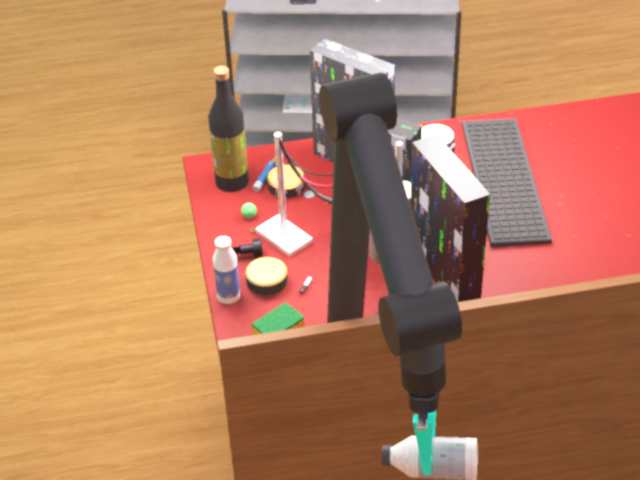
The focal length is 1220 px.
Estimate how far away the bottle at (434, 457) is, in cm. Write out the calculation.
Actual size ≈ 14.2 cm
Endpoints: (381, 455), (476, 459)
Size in the image = √((476 - 381)² + (459 - 455)²) = 95 px
Distance = focal length · actual size / size in the image = 1220 · 14.2 / 95 = 182.4 cm
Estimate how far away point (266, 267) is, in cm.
248.5
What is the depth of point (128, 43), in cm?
478.4
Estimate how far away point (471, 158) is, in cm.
277.0
